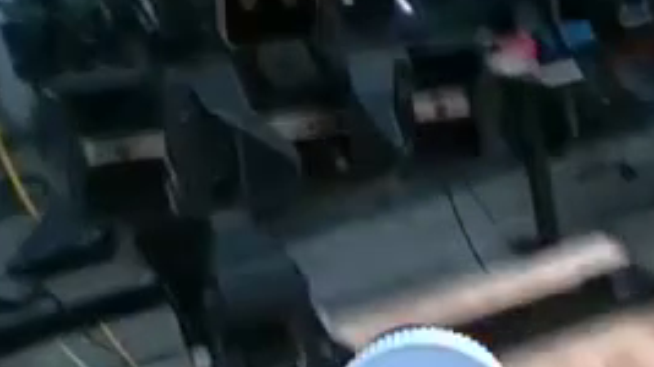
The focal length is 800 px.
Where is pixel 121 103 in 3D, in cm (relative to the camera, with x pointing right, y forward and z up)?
(-8.5, 33.8, 3.2)

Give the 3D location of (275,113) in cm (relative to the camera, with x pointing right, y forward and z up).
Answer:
(-2.1, 33.9, 2.8)

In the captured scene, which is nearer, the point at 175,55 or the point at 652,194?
the point at 175,55

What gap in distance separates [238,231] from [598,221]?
2825mm

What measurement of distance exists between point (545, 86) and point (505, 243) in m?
0.895

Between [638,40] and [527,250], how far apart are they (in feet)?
3.244

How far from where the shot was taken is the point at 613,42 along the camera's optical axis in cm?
232.9

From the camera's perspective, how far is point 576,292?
30.47 inches

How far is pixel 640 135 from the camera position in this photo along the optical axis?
368.7 centimetres

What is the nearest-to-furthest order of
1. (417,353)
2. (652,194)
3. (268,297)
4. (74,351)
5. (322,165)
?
(417,353), (322,165), (268,297), (74,351), (652,194)

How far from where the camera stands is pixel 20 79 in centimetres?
355.4

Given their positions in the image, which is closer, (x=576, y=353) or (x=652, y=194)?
(x=576, y=353)

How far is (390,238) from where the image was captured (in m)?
3.526

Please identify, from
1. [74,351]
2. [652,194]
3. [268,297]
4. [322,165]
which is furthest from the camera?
[652,194]

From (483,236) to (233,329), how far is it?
2726 millimetres

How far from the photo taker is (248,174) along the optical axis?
32.1 cm

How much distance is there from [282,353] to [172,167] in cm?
37.8

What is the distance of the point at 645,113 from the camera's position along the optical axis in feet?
11.776

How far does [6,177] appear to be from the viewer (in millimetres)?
3551

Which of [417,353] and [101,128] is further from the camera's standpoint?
[101,128]

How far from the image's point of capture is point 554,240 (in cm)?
286.2

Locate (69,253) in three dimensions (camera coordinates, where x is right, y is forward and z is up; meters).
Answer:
(-0.361, 1.124, -0.100)

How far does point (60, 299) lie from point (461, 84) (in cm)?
82.1
